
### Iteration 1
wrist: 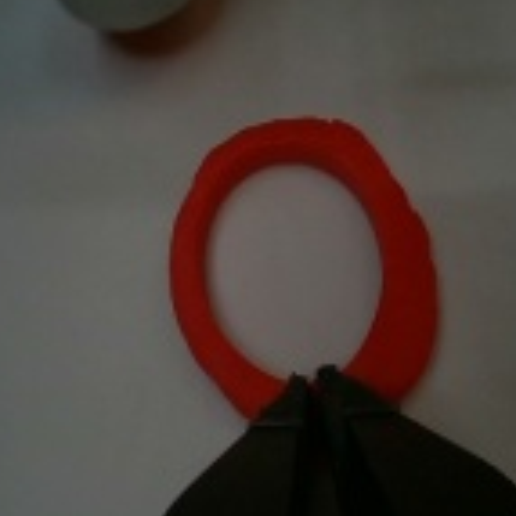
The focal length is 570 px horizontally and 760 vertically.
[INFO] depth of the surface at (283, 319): 0.17 m

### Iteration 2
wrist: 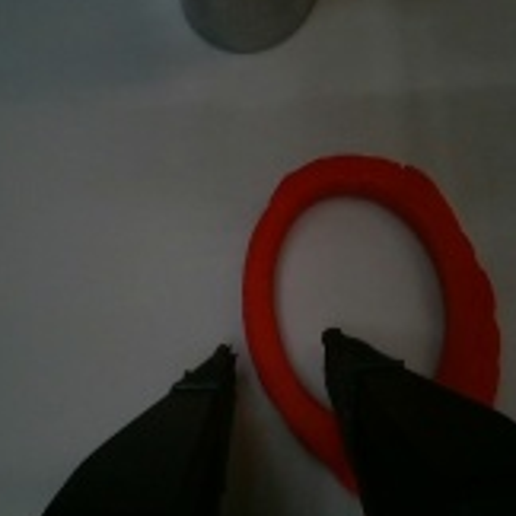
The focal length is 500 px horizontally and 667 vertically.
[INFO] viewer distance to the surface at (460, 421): 0.09 m
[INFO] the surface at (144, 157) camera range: 0.18 m

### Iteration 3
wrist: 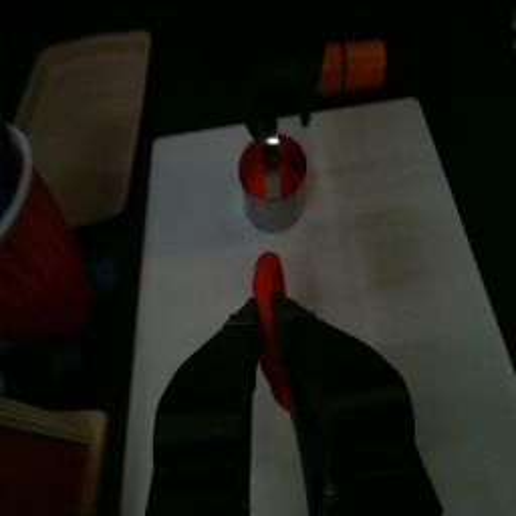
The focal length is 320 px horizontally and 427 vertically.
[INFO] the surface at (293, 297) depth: 0.29 m
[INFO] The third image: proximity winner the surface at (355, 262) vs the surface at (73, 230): the surface at (355, 262)
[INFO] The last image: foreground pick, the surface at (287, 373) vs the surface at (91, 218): the surface at (287, 373)
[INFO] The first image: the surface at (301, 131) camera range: 0.18 m
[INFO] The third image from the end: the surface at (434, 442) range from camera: 0.10 m
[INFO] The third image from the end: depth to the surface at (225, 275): 0.17 m
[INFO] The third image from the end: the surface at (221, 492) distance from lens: 0.09 m
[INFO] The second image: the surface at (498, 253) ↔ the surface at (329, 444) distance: 0.08 m
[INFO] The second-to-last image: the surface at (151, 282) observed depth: 0.17 m
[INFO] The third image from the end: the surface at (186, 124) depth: 0.20 m
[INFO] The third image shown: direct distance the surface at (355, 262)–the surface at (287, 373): 0.19 m
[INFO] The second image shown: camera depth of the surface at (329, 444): 0.13 m
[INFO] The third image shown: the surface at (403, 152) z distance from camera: 0.33 m
